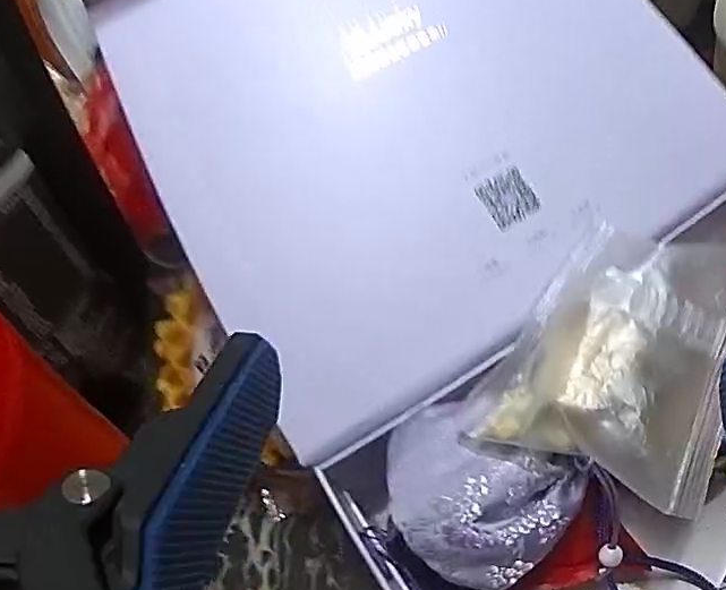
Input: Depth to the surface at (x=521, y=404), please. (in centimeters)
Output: Approx. 20.4cm
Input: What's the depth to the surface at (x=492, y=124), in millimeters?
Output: Approx. 257mm
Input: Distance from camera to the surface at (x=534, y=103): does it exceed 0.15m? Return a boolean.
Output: True
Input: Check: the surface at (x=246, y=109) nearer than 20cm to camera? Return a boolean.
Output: False
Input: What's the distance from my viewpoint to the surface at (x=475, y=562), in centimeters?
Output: Approx. 19.5cm
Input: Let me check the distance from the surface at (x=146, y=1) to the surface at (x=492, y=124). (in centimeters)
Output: Approx. 16.4cm
